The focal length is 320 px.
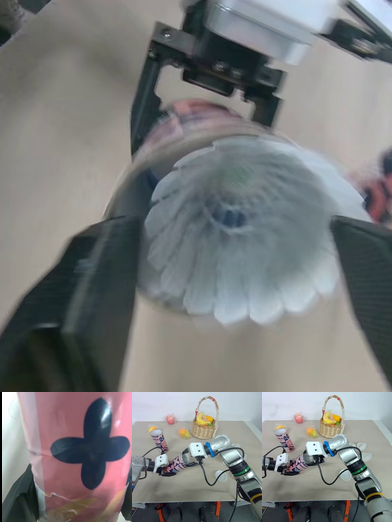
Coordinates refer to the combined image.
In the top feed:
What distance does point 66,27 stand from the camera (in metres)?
0.24

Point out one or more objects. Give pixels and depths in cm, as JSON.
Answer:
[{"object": "white shuttlecock", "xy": [236, 228], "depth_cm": 12.0}]

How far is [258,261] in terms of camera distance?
0.390ft

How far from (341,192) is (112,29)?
0.762ft

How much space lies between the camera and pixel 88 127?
215 millimetres

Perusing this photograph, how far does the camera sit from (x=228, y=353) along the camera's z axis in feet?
0.64

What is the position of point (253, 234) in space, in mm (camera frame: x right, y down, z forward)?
(22, 15, 120)

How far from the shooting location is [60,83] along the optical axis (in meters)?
0.22

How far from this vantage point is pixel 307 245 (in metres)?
0.12

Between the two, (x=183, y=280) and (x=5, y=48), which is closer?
(x=183, y=280)

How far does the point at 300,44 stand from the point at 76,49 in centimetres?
17.7

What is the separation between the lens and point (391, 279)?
2.66 inches

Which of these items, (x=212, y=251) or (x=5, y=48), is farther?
(x=5, y=48)

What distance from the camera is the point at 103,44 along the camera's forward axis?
24.8 centimetres

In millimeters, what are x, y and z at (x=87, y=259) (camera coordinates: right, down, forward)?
(-22, 13, 65)

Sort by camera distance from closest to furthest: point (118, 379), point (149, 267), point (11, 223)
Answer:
point (118, 379) → point (149, 267) → point (11, 223)

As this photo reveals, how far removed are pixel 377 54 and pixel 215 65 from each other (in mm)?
79

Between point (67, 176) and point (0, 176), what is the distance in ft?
0.11
